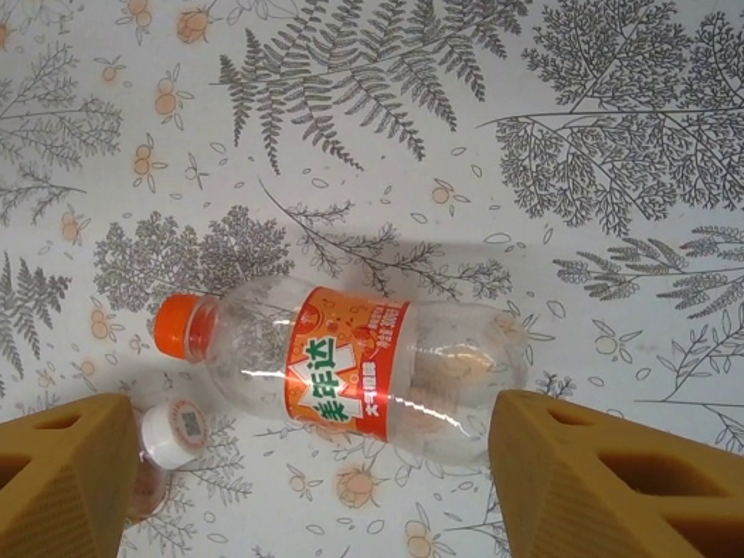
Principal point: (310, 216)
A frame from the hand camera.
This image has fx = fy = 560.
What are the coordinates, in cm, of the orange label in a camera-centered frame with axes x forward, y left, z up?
(21.4, -1.3, -4.5)
